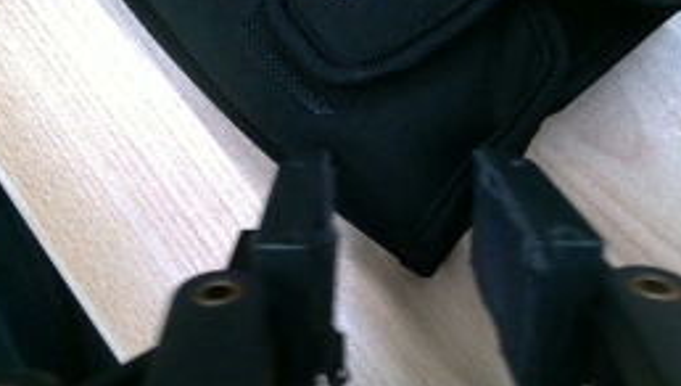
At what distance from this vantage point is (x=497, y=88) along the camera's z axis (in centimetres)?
9.1

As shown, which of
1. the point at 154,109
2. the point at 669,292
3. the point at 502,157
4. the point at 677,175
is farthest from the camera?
the point at 154,109

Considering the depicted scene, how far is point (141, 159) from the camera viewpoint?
136mm

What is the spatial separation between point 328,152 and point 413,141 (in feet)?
0.046

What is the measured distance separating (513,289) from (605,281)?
0.47 inches

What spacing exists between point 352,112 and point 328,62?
0.059ft

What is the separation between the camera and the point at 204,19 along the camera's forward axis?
11.8 centimetres

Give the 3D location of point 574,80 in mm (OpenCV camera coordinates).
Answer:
(39, -19, 93)

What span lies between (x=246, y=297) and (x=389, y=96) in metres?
0.043

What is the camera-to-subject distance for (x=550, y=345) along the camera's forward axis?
72 millimetres

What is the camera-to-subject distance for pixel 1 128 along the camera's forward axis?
14.4 centimetres

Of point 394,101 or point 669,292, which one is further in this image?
point 394,101

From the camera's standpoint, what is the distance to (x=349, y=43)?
0.106 meters

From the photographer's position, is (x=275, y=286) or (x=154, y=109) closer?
(x=275, y=286)

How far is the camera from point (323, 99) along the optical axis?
0.311ft

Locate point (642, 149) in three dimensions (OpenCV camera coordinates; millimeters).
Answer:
(62, -9, 116)

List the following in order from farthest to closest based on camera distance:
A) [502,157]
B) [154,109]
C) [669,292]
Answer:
[154,109], [502,157], [669,292]

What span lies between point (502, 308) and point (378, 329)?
0.155ft

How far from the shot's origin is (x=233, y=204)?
131mm

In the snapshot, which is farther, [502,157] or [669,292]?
[502,157]

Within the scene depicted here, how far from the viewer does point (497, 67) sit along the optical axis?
9.5cm

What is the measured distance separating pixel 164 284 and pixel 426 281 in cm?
5.9

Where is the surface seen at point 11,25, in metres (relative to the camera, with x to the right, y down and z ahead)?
(-0.084, -0.043, 0.145)
